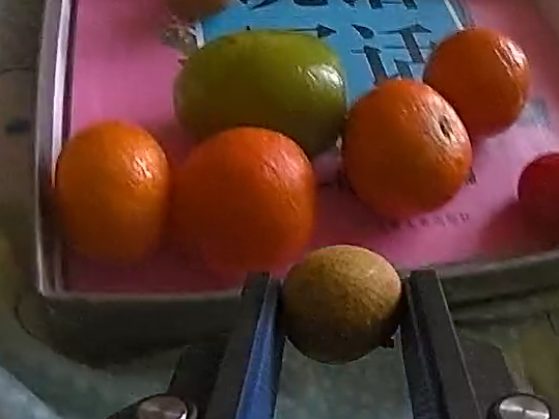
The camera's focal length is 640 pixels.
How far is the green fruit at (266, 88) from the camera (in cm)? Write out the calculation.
Physical size ≈ 5.1 cm
Endpoints: (178, 75), (345, 100)
Size in pixels = sqrt((345 - 178)^2 + (100 - 75)^2) = 169 px
Depth = focal length * physical size / size in pixels = 640 * 5.1 / 169 = 19.3 cm
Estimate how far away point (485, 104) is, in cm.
21.3
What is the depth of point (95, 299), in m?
0.130
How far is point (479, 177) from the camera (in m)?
0.221
